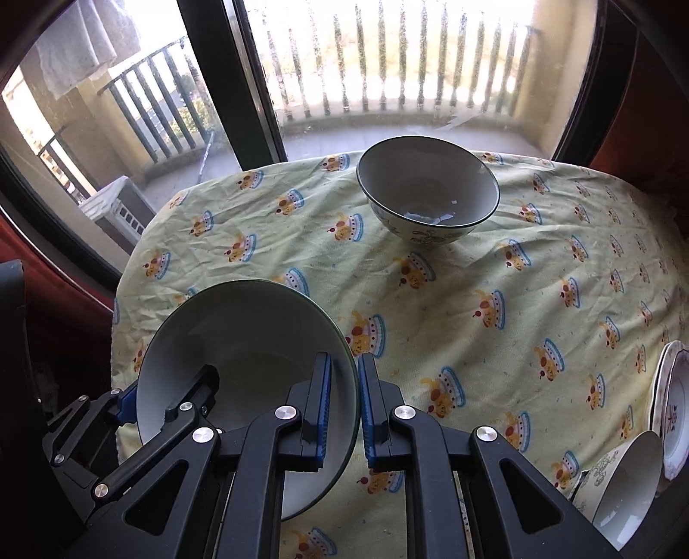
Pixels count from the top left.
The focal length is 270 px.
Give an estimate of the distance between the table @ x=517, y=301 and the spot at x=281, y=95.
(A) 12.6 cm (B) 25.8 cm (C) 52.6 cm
(C)
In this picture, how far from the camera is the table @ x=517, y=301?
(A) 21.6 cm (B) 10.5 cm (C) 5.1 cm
(A)
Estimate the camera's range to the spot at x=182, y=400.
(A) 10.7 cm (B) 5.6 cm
(A)
